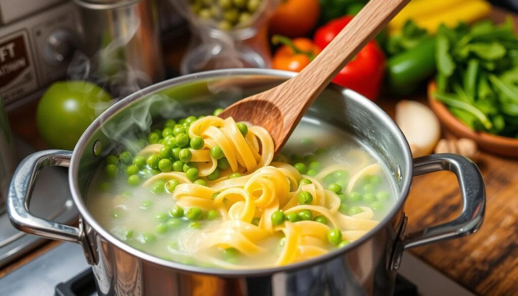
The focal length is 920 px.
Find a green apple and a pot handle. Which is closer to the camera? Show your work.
Green apple: pixel (69, 111), depth: about 80.7 cm
Pot handle: pixel (25, 196), depth: about 58.9 cm
Compare the depths: 58.9 < 80.7
Answer: pot handle
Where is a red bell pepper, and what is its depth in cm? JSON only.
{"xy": [360, 65], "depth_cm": 89.4}
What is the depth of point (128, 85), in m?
0.900
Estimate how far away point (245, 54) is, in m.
0.969
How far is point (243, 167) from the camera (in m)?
0.697
